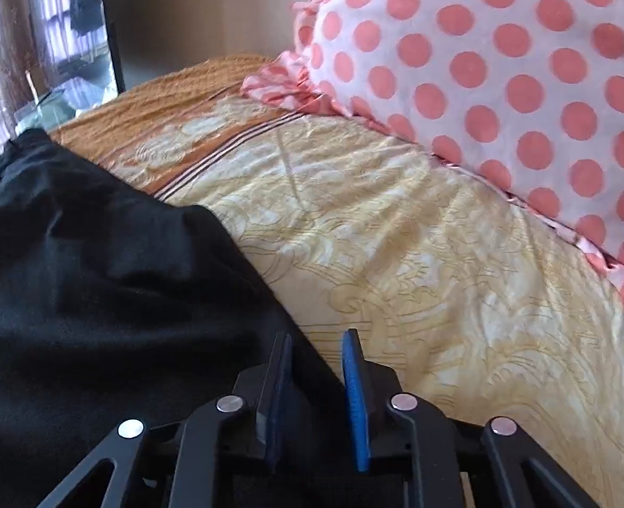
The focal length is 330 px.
Of the surface at (422, 372) and the surface at (370, 43), the camera is farther from the surface at (370, 43).
From the viewpoint of this photo, the surface at (359, 205) is 23.3 centimetres away.
In this image, the depth of the surface at (47, 354) is roughly 12.0 centimetres.
Between the surface at (556, 400) and the surface at (265, 109), the more distant from the lens is the surface at (265, 109).
The surface at (315, 384) lies at roughly 12.8 centimetres from the camera.
